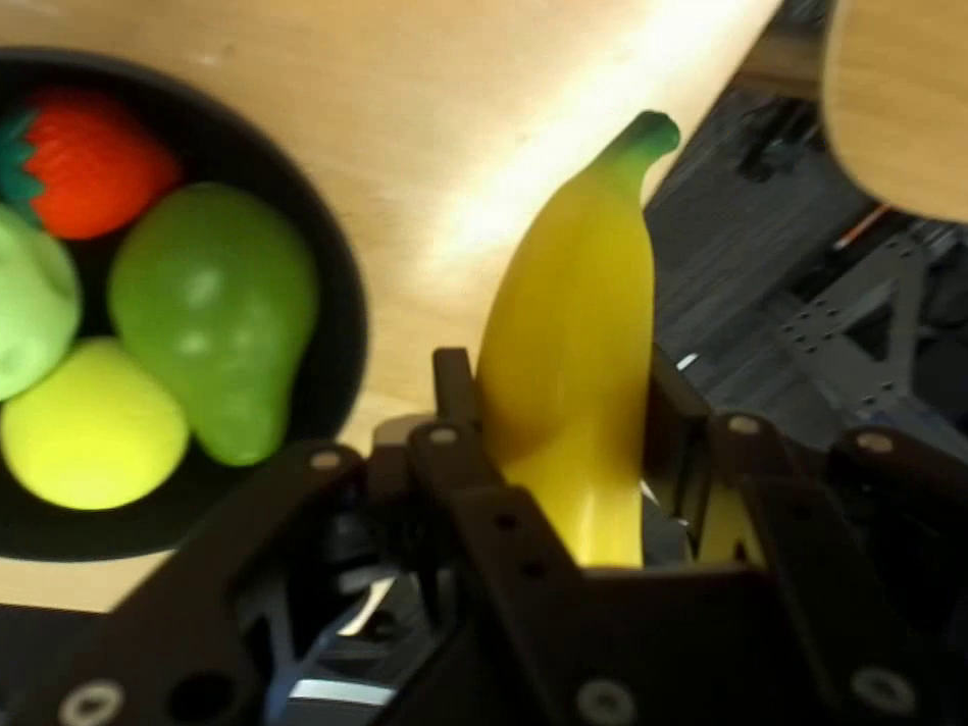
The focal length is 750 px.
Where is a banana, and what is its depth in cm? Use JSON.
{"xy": [572, 316], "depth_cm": 14.6}
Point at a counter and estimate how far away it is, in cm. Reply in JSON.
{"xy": [399, 93], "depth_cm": 25.9}
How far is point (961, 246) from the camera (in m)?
1.313
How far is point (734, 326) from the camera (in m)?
1.477
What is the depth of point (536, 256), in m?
0.155
